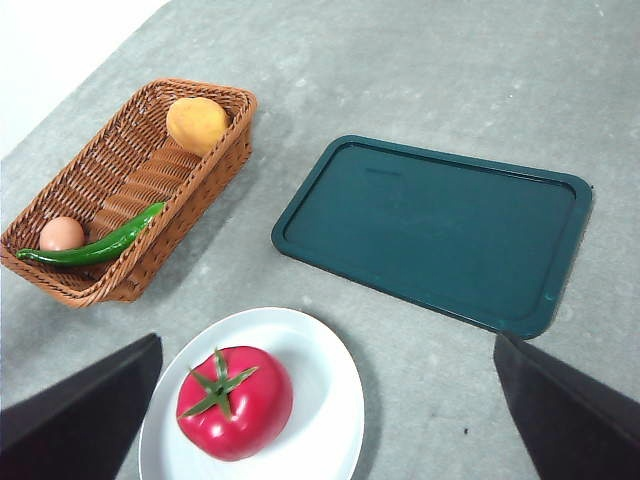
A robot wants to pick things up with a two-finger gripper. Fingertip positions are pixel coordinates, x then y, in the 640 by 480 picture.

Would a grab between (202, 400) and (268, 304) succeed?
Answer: No

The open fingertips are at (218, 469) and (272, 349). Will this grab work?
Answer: Yes

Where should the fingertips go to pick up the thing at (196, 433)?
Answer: [[204, 460], [271, 349]]

